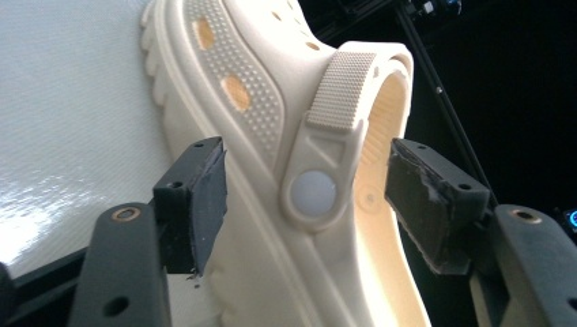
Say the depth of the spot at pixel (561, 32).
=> The depth is 43.2 inches.
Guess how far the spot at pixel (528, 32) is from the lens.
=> It's 44.6 inches away.
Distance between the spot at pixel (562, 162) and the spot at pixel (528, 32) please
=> About 20.7 inches, straight-line.
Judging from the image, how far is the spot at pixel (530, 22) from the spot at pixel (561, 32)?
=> Straight line: 4.2 inches.
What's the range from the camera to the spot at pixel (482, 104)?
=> 48.2 inches, roughly.
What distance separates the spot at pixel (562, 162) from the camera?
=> Approximately 45.1 inches.
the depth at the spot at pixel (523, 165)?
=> That's 46.9 inches.
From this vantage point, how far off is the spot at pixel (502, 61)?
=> 46.4 inches from the camera.
